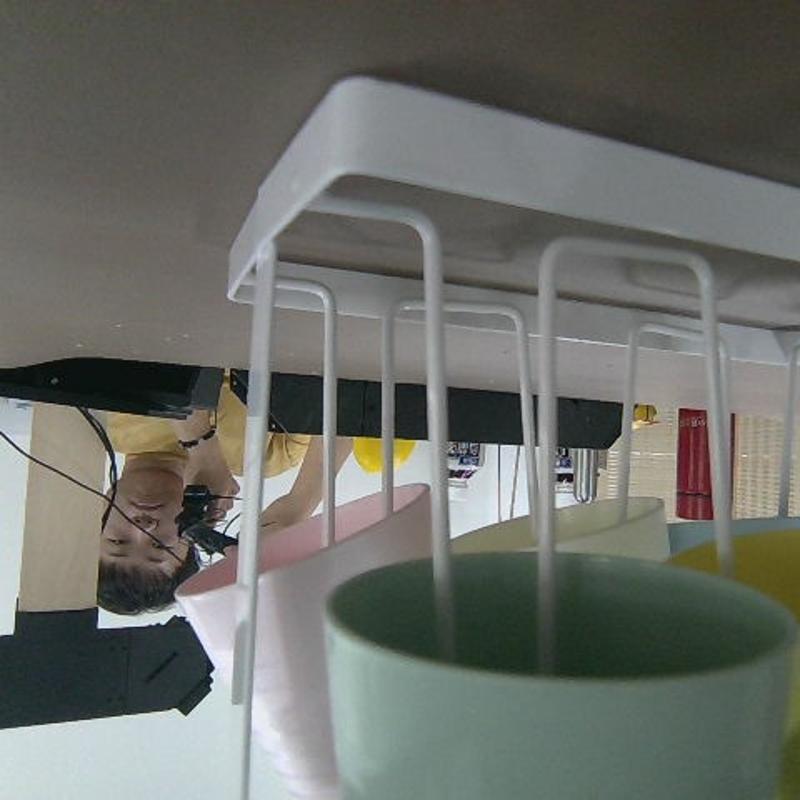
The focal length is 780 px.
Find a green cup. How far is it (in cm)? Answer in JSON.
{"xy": [664, 699], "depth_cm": 9.2}
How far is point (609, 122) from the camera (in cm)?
12.7
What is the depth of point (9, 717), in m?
1.030
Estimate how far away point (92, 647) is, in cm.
108.7
